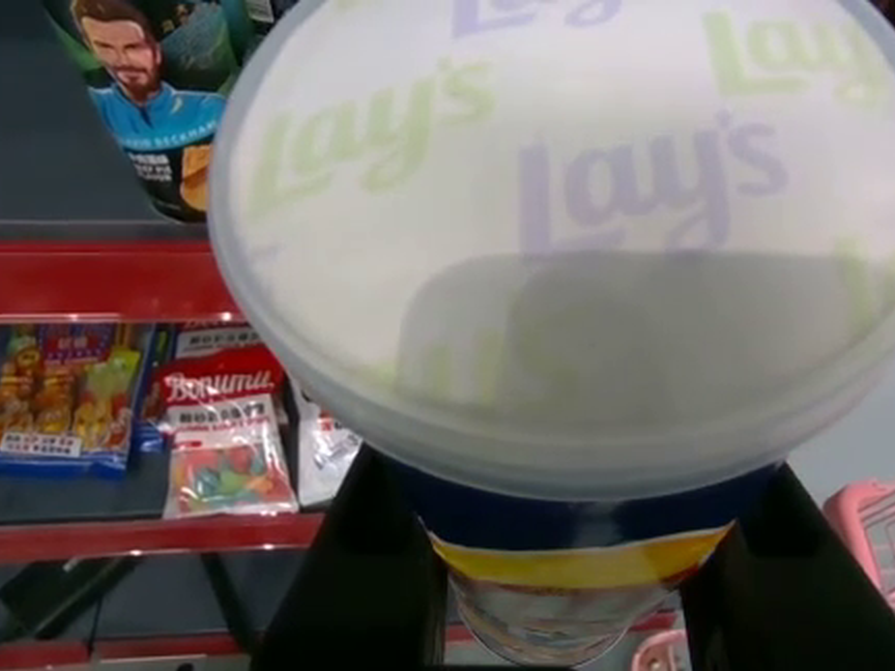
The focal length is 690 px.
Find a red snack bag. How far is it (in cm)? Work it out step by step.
Position in the image: (220, 390)
Edges: (221, 354), (231, 513)
Apparent size = sqrt((231 - 221)^2 + (513 - 354)^2) = 159 px
Real size: about 16.4 cm
Depth = focal length * real size / apparent size = 690 * 16.4 / 159 = 71.2 cm
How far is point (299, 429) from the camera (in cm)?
69.9
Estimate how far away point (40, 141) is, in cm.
34.2
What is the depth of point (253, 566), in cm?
103.8
